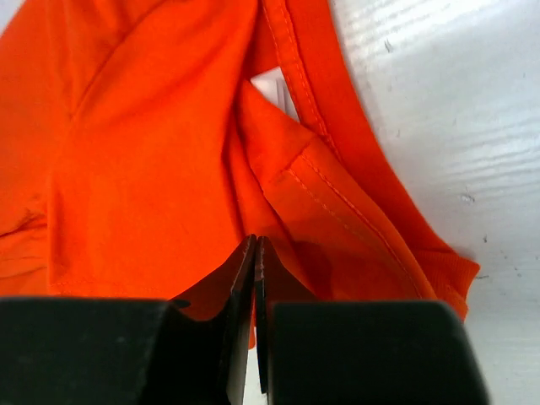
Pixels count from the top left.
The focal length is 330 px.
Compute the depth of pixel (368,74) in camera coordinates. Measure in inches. approximately 5.0 in
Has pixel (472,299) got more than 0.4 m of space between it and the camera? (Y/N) N
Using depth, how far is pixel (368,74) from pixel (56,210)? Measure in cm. approximately 21.2 cm
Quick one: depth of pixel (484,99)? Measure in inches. approximately 4.5 in
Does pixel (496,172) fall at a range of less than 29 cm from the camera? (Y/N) Y
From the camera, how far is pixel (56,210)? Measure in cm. approximately 22.1 cm
